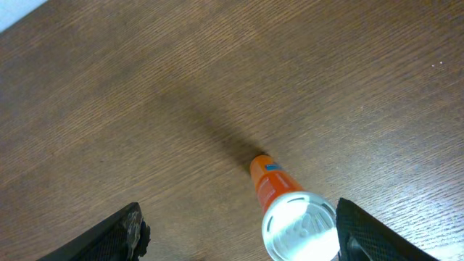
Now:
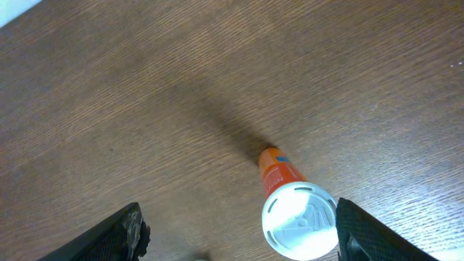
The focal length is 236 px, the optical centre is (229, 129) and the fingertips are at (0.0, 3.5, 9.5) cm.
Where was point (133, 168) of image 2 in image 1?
[124, 179]
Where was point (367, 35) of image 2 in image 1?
[349, 38]
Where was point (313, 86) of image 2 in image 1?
[300, 90]
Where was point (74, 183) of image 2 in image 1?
[65, 197]
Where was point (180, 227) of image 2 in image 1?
[173, 236]
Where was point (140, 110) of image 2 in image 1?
[128, 121]
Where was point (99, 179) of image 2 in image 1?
[90, 191]
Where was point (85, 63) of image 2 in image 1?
[72, 75]
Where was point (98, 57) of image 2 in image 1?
[84, 69]
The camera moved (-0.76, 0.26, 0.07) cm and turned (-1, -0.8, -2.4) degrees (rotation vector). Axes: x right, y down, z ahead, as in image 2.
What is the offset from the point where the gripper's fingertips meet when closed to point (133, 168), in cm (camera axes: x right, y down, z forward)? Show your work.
In image 1: (124, 179)
Lens distortion: small
Corrected for the turn = (124, 179) rotated by (1, 0.8, 2.4) degrees = (126, 170)
Parallax in x = 126 − 133 = -7 px, too small to triangulate
Estimated depth ≈ 25.7 cm
Right of the camera = (x − centre x) × depth ÷ focal length = (133 − 229) × 25.7 ÷ 236 = -10.5 cm
Down from the camera = (y − centre y) × depth ÷ focal length = (168 − 129) × 25.7 ÷ 236 = 4.2 cm
From the fingertips = (right, down, depth) − fingertips = (-10.5, 4.2, 25.7) − (0.0, 3.5, 9.5) = (-10.5, 0.7, 16.2) cm
Would closing now pinch that exact spot? no
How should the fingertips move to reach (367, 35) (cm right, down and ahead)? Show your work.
In image 1: (349, 38)
Lens distortion: small
Corrected for the turn = (349, 38) rotated by (1, 0.8, 2.4) degrees = (358, 38)
Parallax in x = 358 − 367 = -9 px, too small to triangulate
Estimated depth ≈ 21.7 cm
Right of the camera ≈ 12.8 cm
Down from the camera ≈ -8.8 cm
From the fingertips = (right, down, depth) − fingertips = (12.8, -8.8, 21.7) − (0.0, 3.5, 9.5) = (12.8, -12.3, 12.2) cm
Would closing now pinch that exact spot? no
